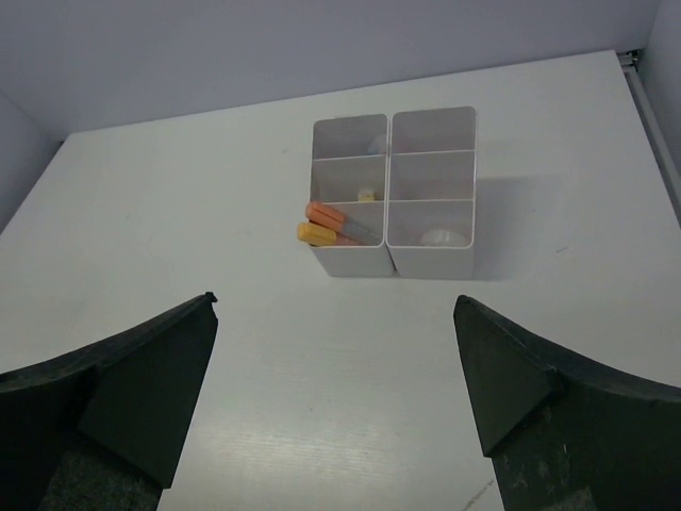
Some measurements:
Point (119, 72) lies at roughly 782 mm from the camera.
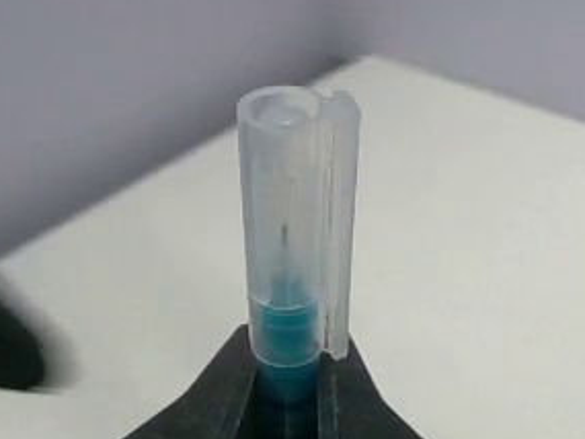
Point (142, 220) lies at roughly 744 mm from the camera.
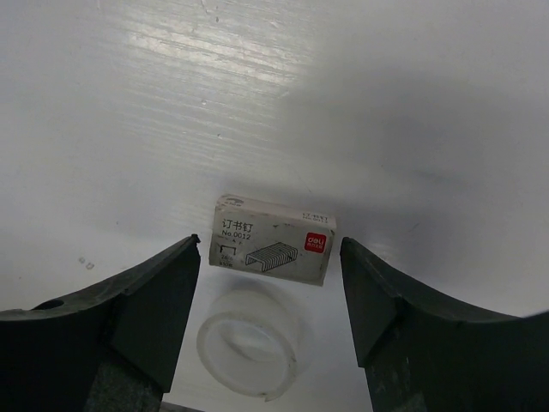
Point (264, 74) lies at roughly 141 mm from the camera.
